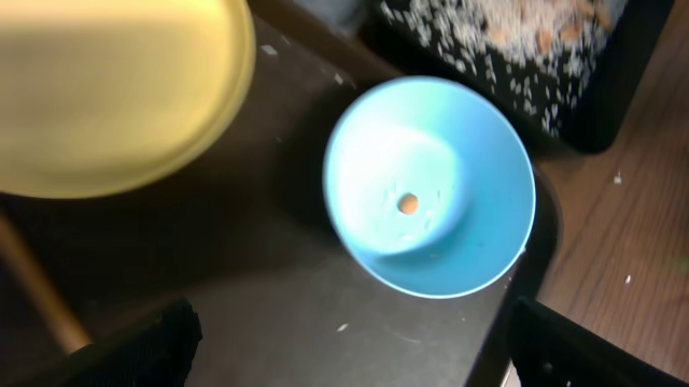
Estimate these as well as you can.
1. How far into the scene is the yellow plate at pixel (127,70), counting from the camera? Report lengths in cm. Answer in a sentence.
The distance between the camera and the yellow plate comes out to 20.3 centimeters.
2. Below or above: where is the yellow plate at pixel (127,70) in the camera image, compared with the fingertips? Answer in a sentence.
In the camera image, the yellow plate at pixel (127,70) is above the fingertips.
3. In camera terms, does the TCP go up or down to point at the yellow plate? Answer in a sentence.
To line up on the yellow plate, the camera view shows the gripper should go up.
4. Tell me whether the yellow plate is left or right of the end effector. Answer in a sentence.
Relative to my fingers, the yellow plate is on my left.
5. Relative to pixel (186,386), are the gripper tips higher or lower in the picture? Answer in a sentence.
The gripper tips are higher in the picture.
